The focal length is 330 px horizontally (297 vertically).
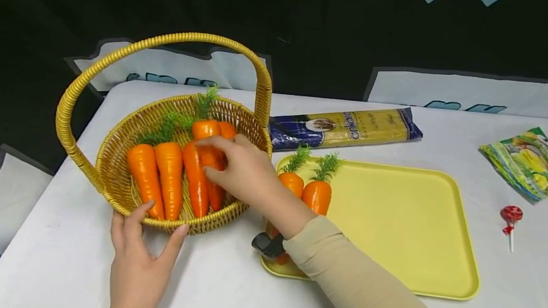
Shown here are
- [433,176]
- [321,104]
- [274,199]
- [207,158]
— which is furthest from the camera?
[321,104]

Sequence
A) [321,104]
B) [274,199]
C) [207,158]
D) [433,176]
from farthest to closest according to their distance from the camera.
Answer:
1. [321,104]
2. [433,176]
3. [207,158]
4. [274,199]

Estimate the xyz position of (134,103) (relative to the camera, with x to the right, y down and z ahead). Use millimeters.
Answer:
(-280, -114, 659)

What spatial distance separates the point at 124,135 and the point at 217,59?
22.7cm

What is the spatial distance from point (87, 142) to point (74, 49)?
0.179 m

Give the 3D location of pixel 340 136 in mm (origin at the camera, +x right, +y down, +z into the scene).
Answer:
(119, -34, 576)

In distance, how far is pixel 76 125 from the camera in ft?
1.943

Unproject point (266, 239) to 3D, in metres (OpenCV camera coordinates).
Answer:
(-0.010, 0.124, 0.433)

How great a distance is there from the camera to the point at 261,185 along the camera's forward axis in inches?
15.65

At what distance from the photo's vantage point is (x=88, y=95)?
625 mm

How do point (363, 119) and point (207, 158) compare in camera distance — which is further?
point (363, 119)

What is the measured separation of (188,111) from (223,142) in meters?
0.174

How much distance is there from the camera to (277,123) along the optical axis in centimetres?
59.3

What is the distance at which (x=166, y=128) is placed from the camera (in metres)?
0.544

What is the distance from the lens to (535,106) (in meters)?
0.612

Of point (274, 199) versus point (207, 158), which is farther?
point (207, 158)

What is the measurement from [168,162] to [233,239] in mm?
166

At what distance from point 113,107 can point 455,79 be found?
668mm

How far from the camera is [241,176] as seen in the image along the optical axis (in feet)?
1.339

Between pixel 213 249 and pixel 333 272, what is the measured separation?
197 mm

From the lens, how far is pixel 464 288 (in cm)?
45.1

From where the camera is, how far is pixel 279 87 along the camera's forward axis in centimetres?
64.5

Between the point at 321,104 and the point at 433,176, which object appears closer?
the point at 433,176
